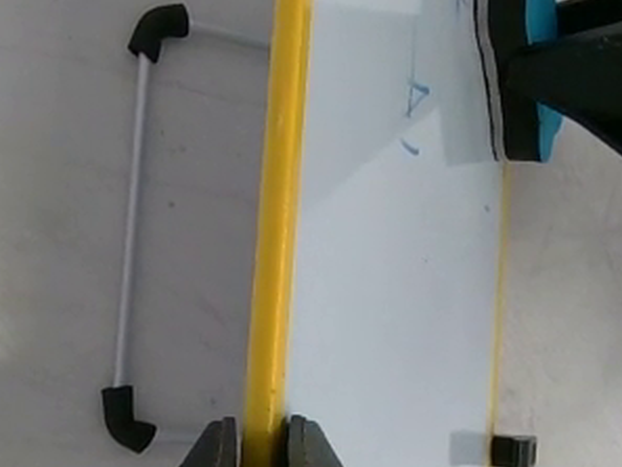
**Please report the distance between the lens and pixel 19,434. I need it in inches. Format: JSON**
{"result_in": 10.4}

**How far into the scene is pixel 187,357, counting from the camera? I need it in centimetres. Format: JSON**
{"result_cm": 29.3}

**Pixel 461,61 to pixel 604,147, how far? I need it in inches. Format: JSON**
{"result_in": 5.9}

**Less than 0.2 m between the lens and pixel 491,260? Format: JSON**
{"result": false}

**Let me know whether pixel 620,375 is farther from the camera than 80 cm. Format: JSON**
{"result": false}

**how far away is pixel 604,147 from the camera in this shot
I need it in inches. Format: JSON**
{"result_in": 15.5}

